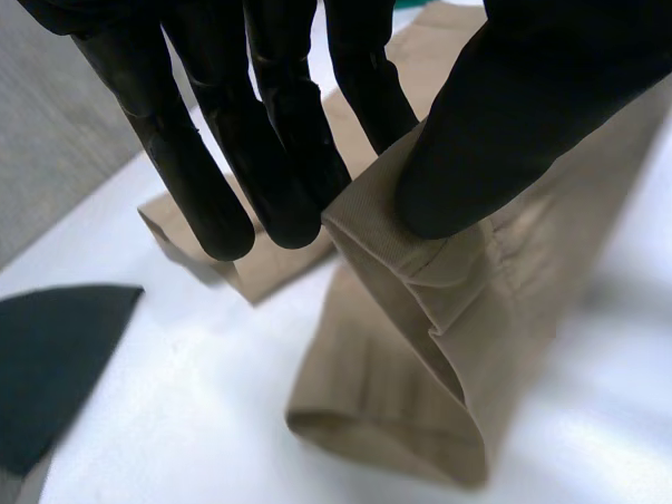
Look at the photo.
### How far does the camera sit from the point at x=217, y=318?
around 36.9 centimeters

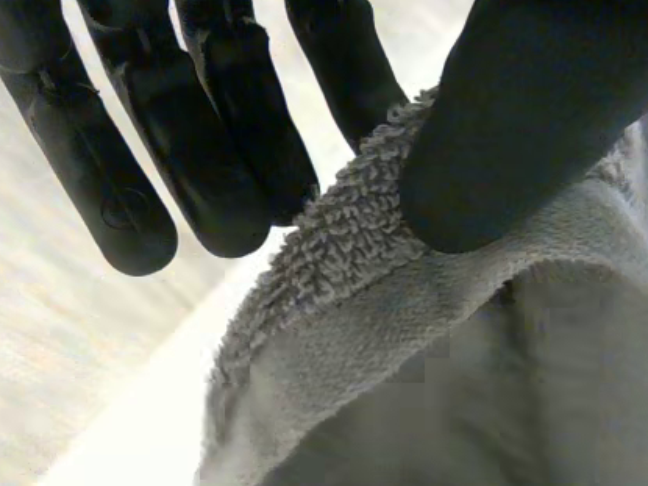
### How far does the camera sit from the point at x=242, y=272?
around 75.7 centimeters

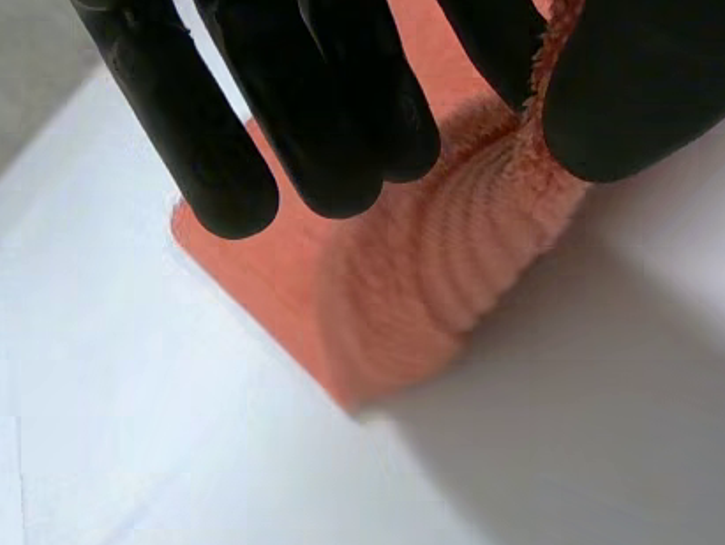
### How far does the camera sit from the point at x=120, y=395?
around 34.8 centimeters

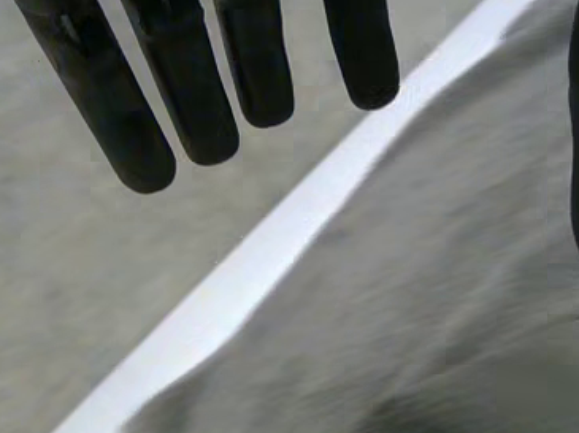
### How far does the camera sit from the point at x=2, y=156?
around 63.6 centimeters

